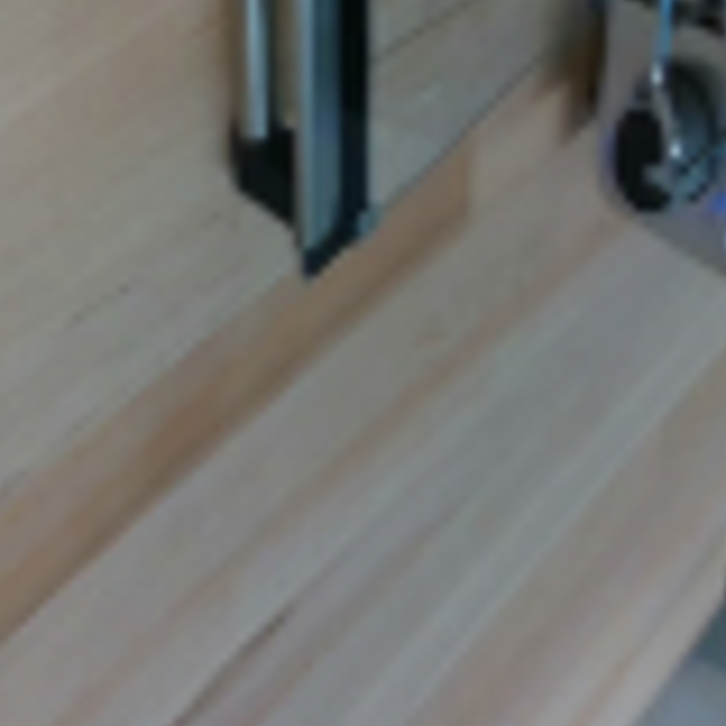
please estimate depth for the surface at (601, 68)
In inches, please.

19.7 in.

please estimate depth for the surface at (335, 13)
In inches, please.

12.6 in.

please estimate depth for the surface at (4, 124)
In inches, please.

11.2 in.

please estimate depth for the surface at (326, 105)
In inches, please.

12.9 in.

please estimate depth for the surface at (703, 179)
In inches, please.

17.6 in.

please estimate depth for the surface at (215, 22)
In inches, please.

12.9 in.

the depth at the surface at (41, 298) (inches)?

12.2 in.

